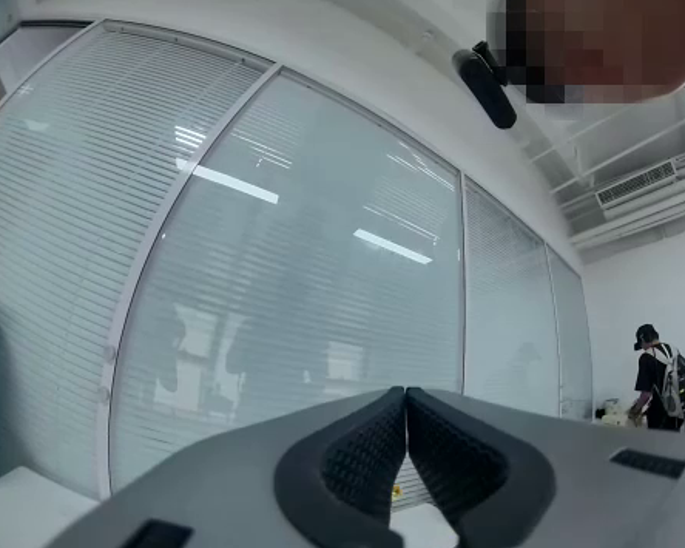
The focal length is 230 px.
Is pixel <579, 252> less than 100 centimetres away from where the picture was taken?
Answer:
no
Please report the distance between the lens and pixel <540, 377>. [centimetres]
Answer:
94.6 centimetres
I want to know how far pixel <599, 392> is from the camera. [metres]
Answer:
1.204 metres
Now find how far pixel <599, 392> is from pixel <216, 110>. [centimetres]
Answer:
331.0 centimetres
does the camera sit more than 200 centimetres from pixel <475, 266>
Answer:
no
